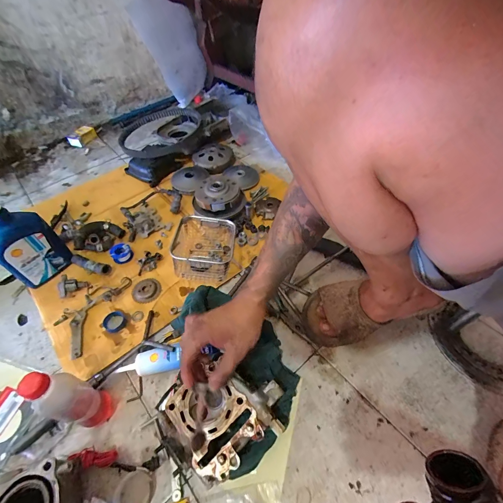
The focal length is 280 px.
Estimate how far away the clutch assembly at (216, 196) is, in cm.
75.0
